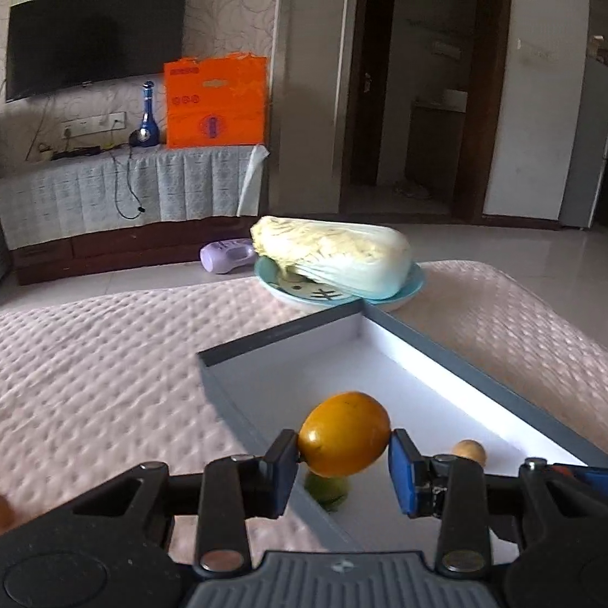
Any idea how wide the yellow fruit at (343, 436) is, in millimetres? Around 36 millimetres across.
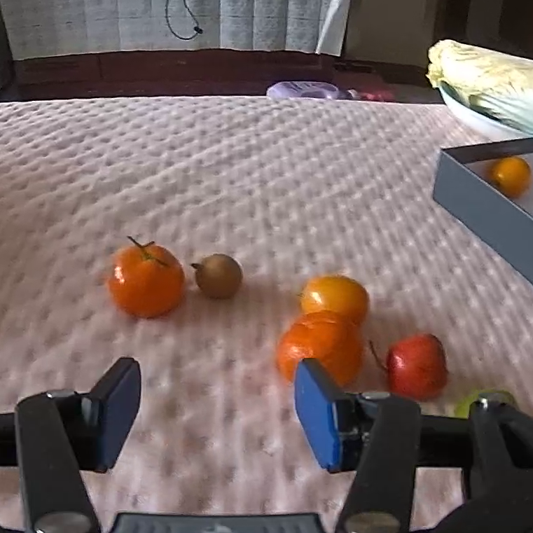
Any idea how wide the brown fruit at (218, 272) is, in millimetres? Around 25 millimetres across.
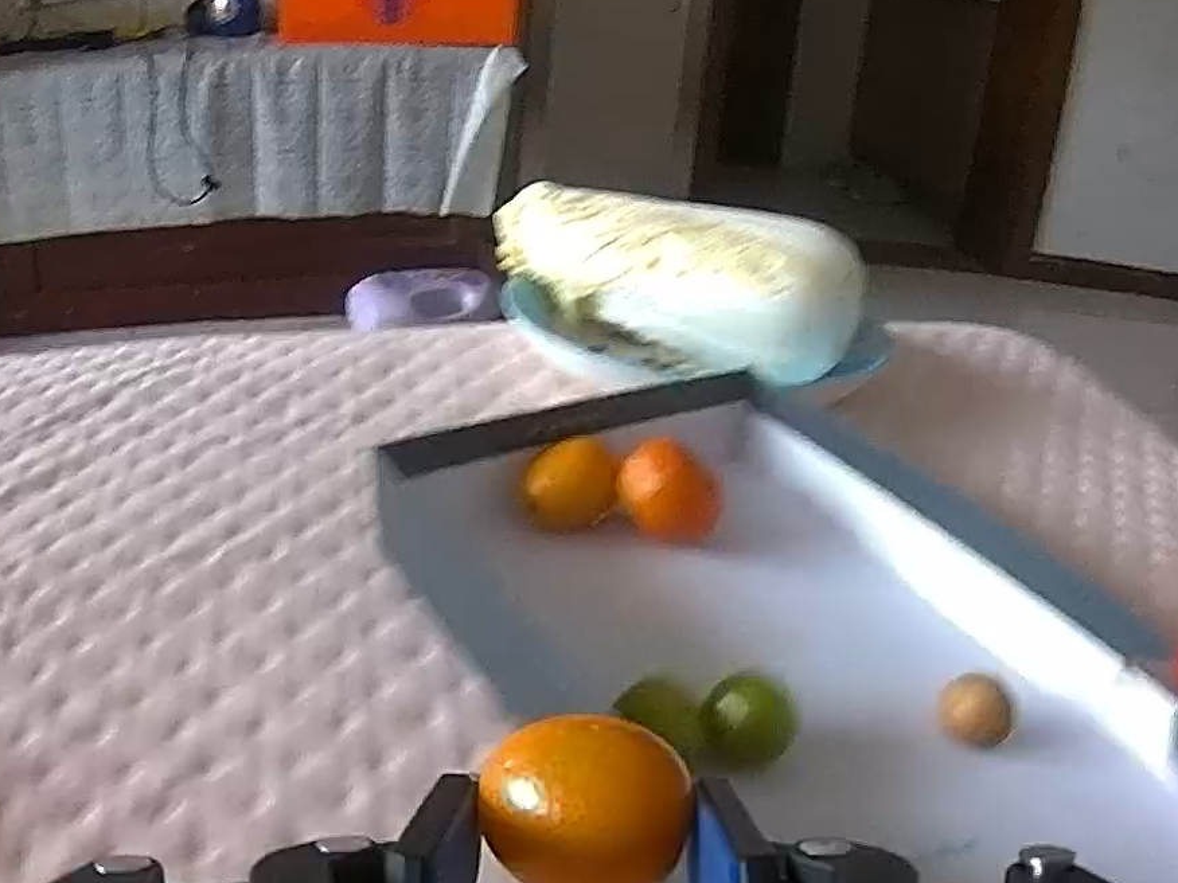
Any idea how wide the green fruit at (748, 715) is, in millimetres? Around 26 millimetres across.
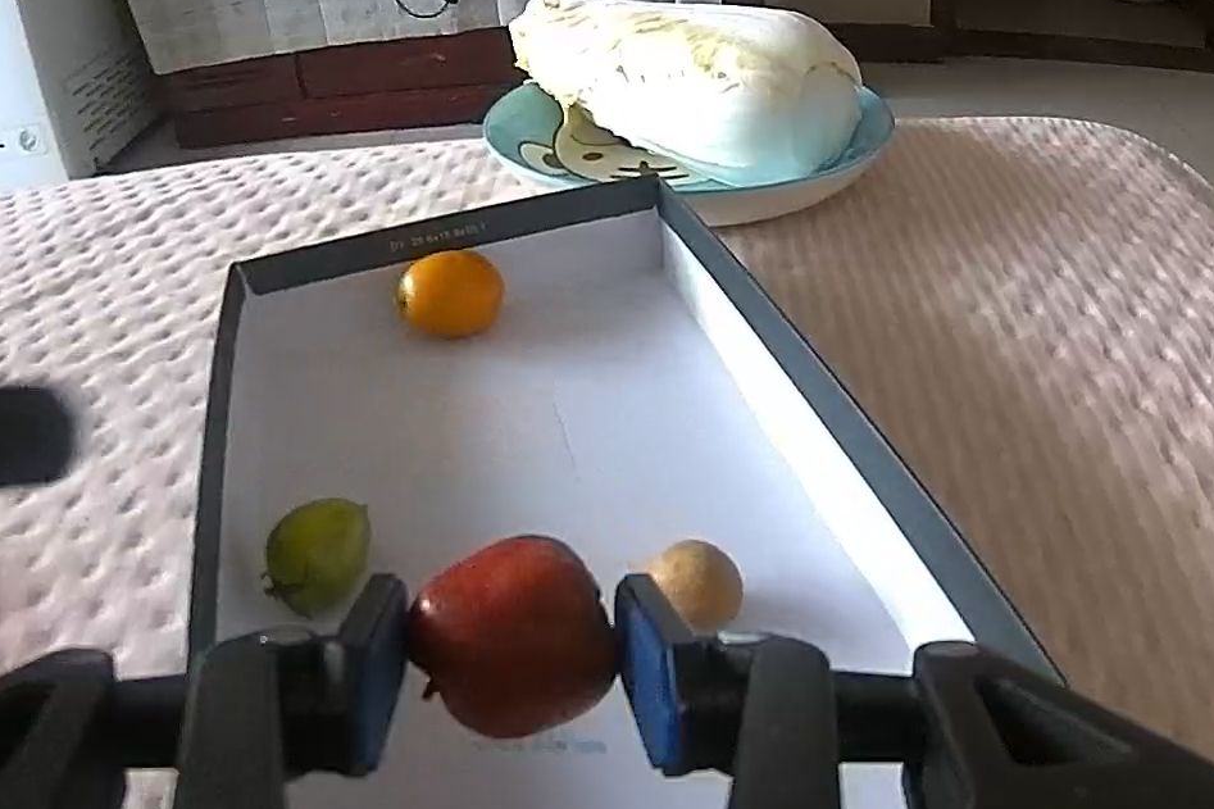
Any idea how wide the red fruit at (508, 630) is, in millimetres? Around 27 millimetres across.
